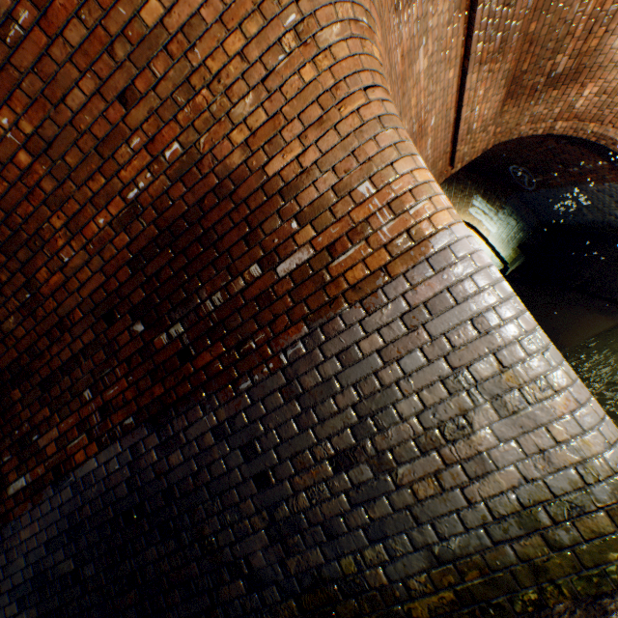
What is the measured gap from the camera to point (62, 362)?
243 cm

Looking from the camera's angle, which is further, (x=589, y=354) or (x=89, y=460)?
(x=589, y=354)

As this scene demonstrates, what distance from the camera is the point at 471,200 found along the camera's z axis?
13.4 m

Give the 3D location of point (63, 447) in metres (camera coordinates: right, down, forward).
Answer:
(-1.93, 1.09, 2.43)

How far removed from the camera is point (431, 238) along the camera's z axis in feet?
5.28

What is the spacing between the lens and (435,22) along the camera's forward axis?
3.24 meters

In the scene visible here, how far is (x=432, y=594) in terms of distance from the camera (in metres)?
1.48

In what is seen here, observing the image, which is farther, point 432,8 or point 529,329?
point 432,8

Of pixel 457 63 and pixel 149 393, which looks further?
pixel 457 63

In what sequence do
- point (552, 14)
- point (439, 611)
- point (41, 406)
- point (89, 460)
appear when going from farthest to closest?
1. point (552, 14)
2. point (41, 406)
3. point (89, 460)
4. point (439, 611)

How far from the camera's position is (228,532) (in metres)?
1.88

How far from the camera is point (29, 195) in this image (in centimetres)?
210

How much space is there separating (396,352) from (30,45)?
2635mm

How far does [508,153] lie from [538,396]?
9731 millimetres

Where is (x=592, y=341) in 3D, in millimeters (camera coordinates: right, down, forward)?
(5582, 637, 6086)

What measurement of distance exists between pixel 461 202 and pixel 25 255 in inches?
606

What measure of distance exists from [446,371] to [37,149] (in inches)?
110

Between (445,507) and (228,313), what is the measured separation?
1581mm

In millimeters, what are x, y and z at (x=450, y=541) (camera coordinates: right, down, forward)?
(672, 1104, 1469)

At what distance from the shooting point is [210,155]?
1936 millimetres

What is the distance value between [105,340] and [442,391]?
2.32 meters

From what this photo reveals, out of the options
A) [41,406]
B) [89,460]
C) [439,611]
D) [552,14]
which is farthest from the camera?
[552,14]

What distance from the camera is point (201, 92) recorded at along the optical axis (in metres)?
1.84
